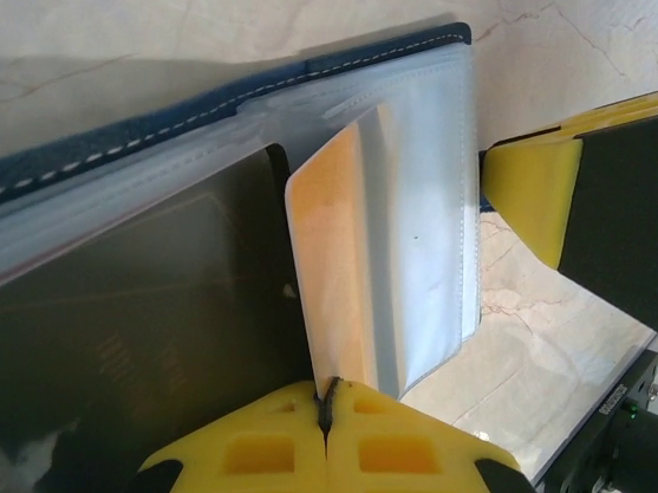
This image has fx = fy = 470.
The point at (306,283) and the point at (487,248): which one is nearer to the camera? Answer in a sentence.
Of the point at (306,283) and the point at (487,248), the one in front from the camera's view is the point at (306,283).

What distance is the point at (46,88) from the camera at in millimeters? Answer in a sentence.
The camera is separated from the point at (46,88) by 68 mm.

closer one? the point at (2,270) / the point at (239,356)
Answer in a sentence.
Between the point at (2,270) and the point at (239,356), the one that comes first in depth is the point at (2,270).

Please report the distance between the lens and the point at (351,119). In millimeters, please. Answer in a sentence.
The camera sees the point at (351,119) at a depth of 103 mm.

